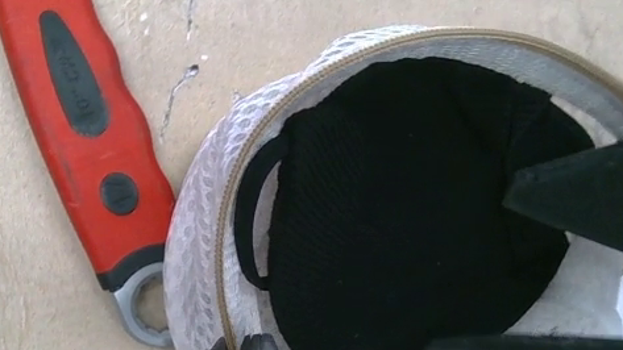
Q1. After a horizontal flip of the image, would the red-handled wrench seen at column 79, row 100 sit on the left side of the black bra seen at column 408, row 245?
A1. no

Q2. If the robot turns its camera a little to the left, does the red-handled wrench seen at column 79, row 100 move toward the middle of the view?
A2. yes

